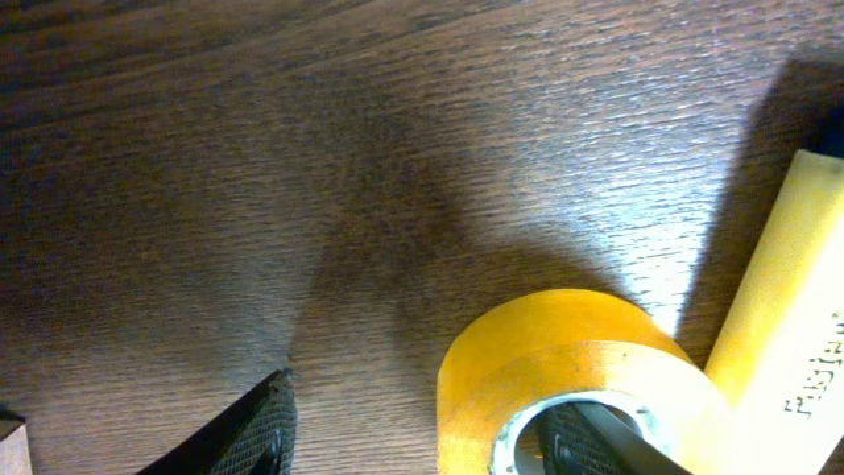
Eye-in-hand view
Question: Counting items across the picture from one side, which side, left or right, should you count from for the yellow highlighter @ (774, 370) to be counted after the tape roll @ (567, 345)?
Answer: Left.

Question: Viewed in portrait after a clockwise quarter-turn, does the tape roll @ (567, 345) lie toward the bottom or top?
Answer: Bottom.

